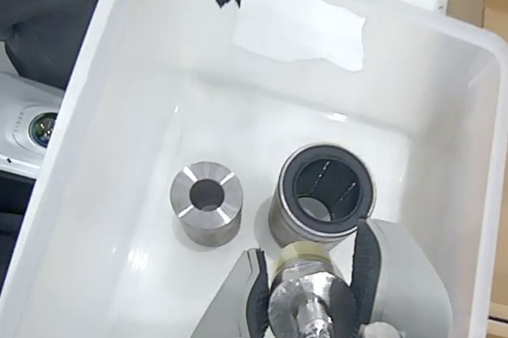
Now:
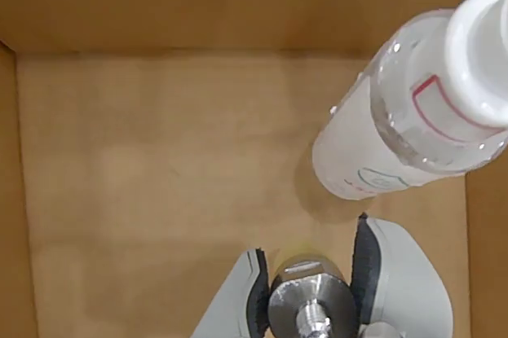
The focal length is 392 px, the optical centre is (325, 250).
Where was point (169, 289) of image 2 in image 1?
out of view
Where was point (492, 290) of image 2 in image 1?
out of view
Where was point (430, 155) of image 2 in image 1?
out of view
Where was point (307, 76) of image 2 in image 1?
out of view
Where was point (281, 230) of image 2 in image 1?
out of view
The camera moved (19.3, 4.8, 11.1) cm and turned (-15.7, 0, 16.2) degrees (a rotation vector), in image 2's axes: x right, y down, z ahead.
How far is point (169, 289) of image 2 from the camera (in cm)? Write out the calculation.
In image 1: out of view, so can't triangulate
Depth ≈ 17.6 cm
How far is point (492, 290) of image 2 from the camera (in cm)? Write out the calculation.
In image 1: out of view, so can't triangulate
Depth ≈ 18.7 cm
